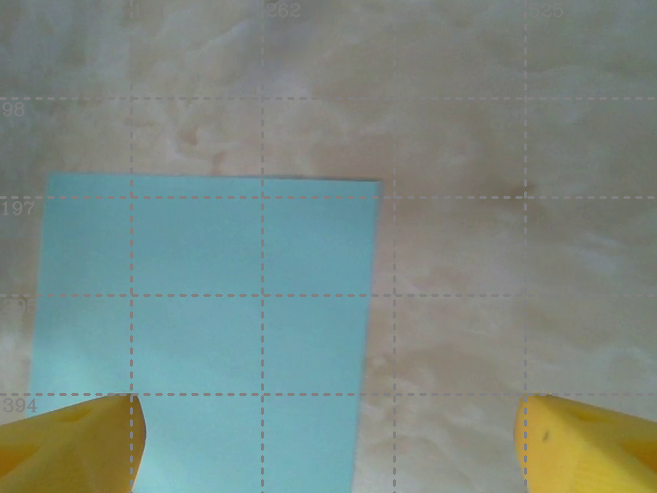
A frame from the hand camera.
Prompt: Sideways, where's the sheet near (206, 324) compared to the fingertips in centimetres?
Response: 5.9cm to the left

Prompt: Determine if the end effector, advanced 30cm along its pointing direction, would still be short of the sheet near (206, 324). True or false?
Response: false

